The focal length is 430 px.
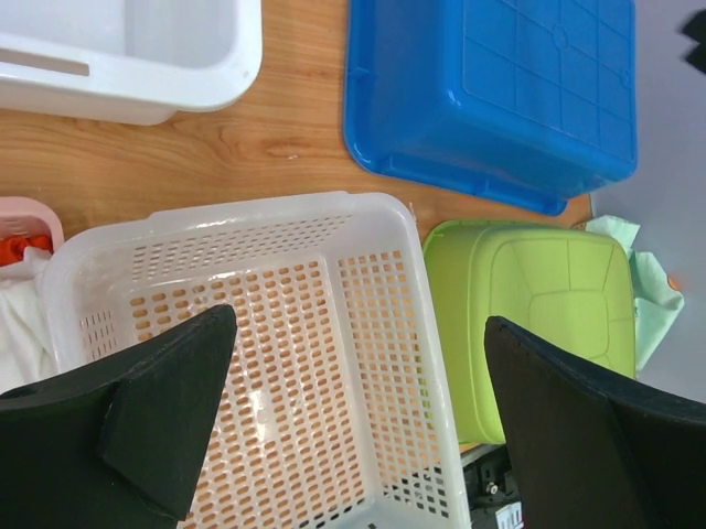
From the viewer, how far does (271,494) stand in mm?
386

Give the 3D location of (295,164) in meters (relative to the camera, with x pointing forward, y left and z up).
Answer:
(0.424, 0.064, 0.102)

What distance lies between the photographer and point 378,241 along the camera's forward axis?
1.242 feet

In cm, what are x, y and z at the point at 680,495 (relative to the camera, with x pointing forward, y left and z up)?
(6.0, -4.5, -3.2)

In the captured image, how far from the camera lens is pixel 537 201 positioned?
2.019 feet

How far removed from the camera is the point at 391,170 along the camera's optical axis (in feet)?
1.53

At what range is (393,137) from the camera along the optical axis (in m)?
0.43

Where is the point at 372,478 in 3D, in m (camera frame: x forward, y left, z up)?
(0.440, -0.013, -0.216)

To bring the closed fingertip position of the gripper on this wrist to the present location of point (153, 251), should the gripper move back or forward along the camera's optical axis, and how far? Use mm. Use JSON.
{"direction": "forward", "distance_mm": 132}

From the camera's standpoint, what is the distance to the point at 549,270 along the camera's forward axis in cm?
50.5

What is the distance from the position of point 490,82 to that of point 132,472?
1.338ft

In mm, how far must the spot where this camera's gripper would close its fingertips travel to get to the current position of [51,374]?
216

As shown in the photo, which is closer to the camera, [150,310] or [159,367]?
[159,367]

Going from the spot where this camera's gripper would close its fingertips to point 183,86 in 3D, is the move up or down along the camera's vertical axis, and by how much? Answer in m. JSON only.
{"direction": "up", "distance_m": 0.117}

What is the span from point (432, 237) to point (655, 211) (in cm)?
45.0

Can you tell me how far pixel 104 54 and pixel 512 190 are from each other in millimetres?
494

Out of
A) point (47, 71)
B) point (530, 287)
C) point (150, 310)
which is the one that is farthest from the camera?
point (530, 287)

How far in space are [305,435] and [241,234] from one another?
0.694ft

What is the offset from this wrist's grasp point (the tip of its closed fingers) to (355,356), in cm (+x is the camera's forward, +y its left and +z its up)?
(28.0, 0.3, -6.9)

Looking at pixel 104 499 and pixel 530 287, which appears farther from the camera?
pixel 530 287

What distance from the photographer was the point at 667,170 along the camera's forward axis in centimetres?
68.0

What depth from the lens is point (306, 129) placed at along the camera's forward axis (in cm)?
43.2

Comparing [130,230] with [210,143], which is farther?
[210,143]

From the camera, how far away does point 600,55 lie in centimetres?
50.1

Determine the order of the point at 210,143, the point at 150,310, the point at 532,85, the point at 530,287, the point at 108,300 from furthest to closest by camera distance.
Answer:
the point at 530,287 → the point at 532,85 → the point at 210,143 → the point at 150,310 → the point at 108,300

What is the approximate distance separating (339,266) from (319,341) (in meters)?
0.08

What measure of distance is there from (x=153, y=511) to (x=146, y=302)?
0.909 feet
